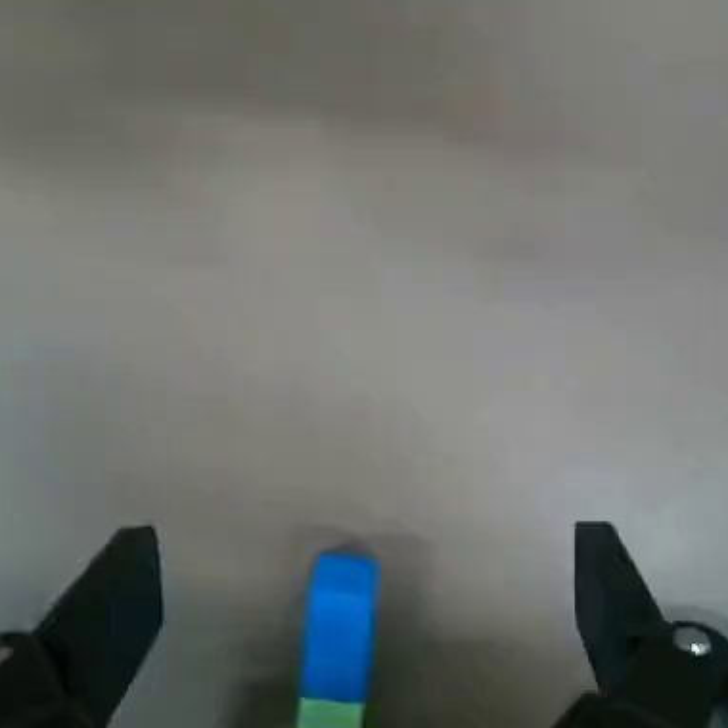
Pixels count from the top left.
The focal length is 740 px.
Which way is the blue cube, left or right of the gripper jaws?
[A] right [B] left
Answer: [B]
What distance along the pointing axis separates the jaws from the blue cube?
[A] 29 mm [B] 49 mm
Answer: [B]
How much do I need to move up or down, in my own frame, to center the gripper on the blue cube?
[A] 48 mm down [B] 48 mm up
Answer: [A]
